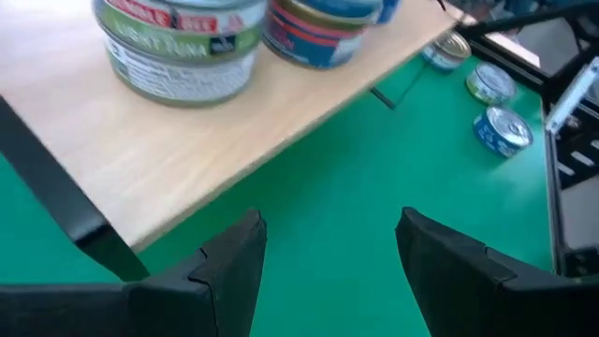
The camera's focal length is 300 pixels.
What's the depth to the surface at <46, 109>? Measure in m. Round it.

I'd estimate 0.12 meters.

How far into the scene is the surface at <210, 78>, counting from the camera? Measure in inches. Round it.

Roughly 5 inches.

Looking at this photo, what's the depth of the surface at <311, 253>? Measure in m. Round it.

0.31 meters from the camera.

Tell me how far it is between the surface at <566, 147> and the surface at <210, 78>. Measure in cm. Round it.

Somewhere around 85 centimeters.

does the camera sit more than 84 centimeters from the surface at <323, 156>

No.

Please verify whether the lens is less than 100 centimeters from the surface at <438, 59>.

Yes.

